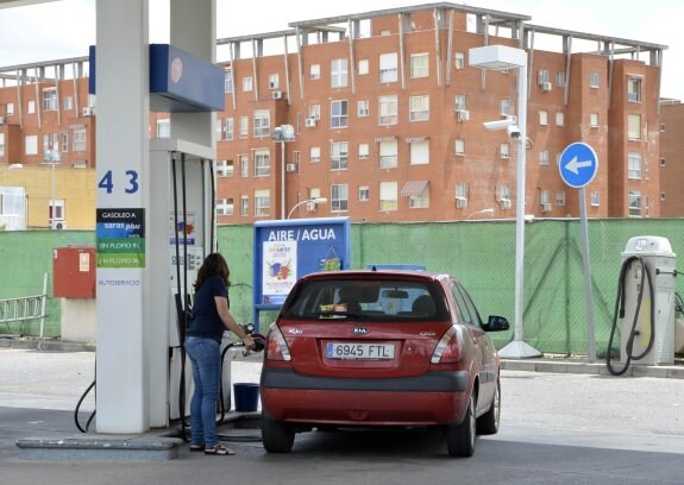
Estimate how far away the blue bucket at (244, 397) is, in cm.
1430.5
